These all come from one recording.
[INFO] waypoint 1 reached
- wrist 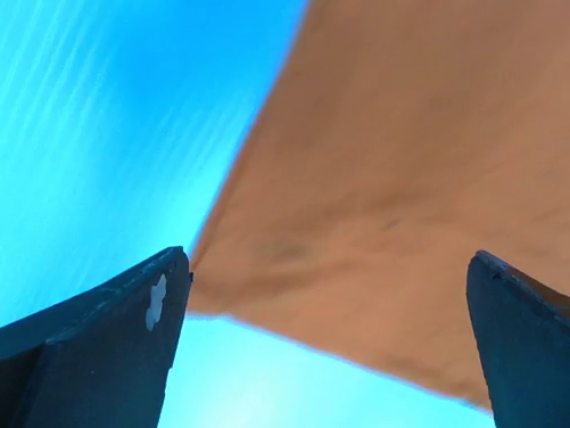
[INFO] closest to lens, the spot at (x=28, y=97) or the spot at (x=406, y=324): the spot at (x=28, y=97)
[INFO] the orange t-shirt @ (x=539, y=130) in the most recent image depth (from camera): 21.5 cm
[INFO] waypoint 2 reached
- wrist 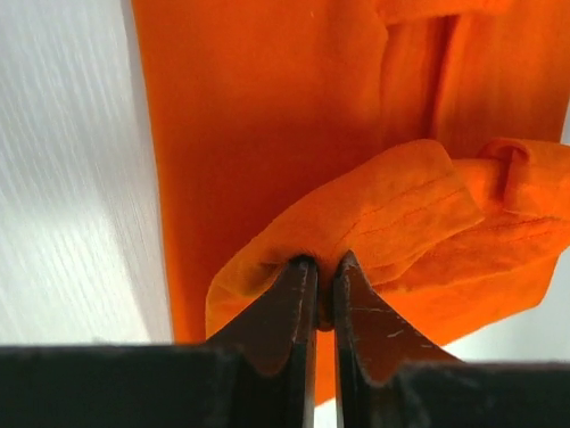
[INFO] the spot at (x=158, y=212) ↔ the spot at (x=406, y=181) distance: 8.9 cm
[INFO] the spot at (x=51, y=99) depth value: 15.0 cm
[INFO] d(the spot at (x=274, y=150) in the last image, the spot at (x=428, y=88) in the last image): 7.7 cm
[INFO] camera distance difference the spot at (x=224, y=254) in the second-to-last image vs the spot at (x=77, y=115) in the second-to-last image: 3.1 cm
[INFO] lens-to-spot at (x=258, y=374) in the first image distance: 26.5 cm
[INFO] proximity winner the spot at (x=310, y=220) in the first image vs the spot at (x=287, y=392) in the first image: the spot at (x=310, y=220) in the first image
